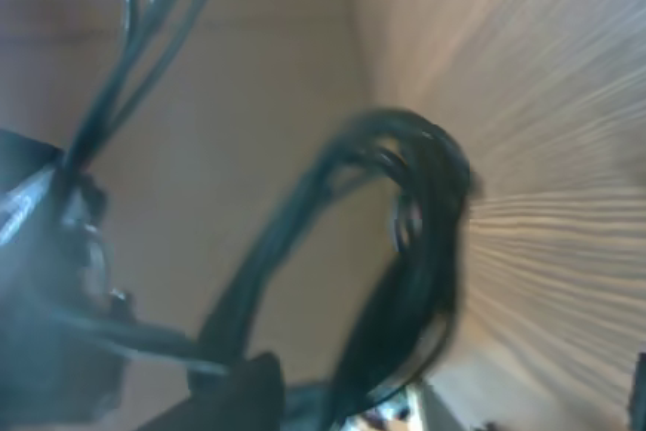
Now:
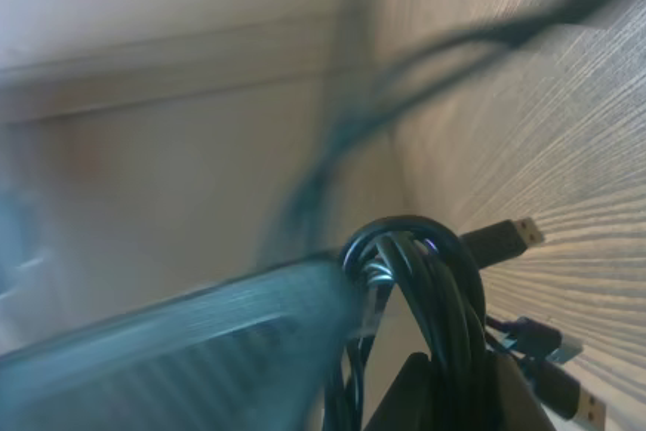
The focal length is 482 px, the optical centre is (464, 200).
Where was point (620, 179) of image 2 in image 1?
[577, 179]
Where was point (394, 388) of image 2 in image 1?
on the gripper
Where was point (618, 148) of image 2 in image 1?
[579, 151]
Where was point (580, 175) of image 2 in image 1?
[542, 168]
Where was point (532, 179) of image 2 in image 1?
[499, 164]
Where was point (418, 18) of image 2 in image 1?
out of view
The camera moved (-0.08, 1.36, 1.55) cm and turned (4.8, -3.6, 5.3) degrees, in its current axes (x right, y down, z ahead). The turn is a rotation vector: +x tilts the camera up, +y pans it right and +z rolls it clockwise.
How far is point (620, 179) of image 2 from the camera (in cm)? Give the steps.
Same point in image 1: (577, 179)
Lens distortion: small
Corrected for the turn = (577, 179) rotated by (-4.8, 3.6, -5.3) degrees = (609, 207)
Parallax in y = 207 - 179 = 28 px
Pixels from centre = 207 - 200 = 7 px
Depth = (focal length * move down - pixels from centre * move ahead) / parallax = (482 * 1.36 - 7 * 1.55) / 28 = (655.52 - 10.85) / 28 = 644.67 / 28 = 23.0 cm
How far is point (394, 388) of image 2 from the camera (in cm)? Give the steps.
Same point in image 1: it moves with the camera, so can't triangulate
Depth: about 7.5 cm
